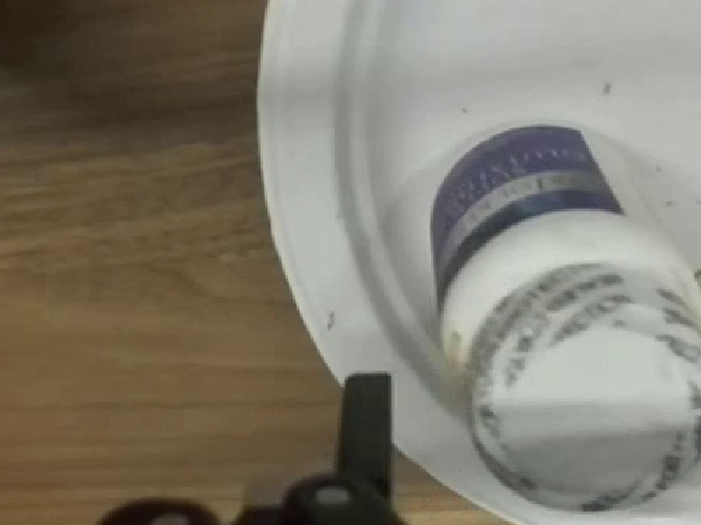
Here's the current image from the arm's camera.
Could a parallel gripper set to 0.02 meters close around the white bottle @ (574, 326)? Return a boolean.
False

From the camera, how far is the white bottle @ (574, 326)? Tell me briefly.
Roughly 0.156 meters.

